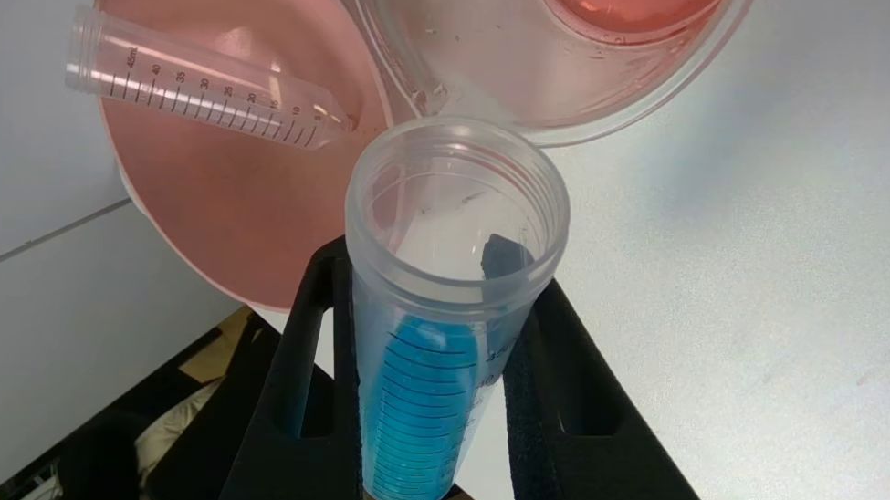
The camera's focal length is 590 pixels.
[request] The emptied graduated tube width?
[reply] 0.027 meters
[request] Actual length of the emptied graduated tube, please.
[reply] 0.110 meters
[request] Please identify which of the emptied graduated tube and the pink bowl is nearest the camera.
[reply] the emptied graduated tube
